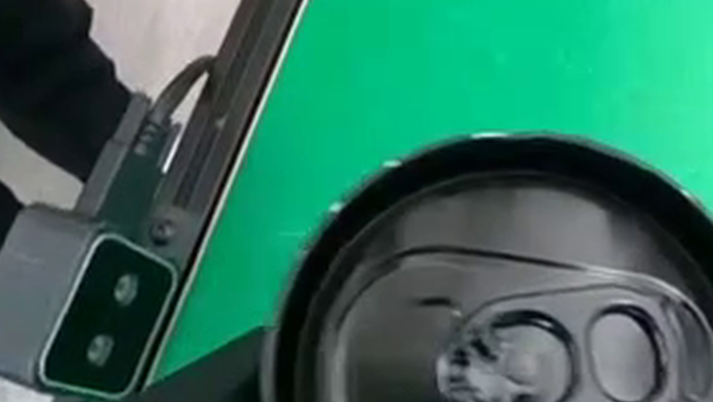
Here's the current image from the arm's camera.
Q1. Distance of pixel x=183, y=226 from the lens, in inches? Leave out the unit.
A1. 10.9

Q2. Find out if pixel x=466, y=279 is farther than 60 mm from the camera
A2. yes

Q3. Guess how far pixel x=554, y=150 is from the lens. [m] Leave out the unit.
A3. 0.091

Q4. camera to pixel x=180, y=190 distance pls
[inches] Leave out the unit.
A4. 11.1

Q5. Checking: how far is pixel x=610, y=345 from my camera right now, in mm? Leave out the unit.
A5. 85

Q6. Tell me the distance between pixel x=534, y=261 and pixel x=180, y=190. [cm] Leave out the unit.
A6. 20.6

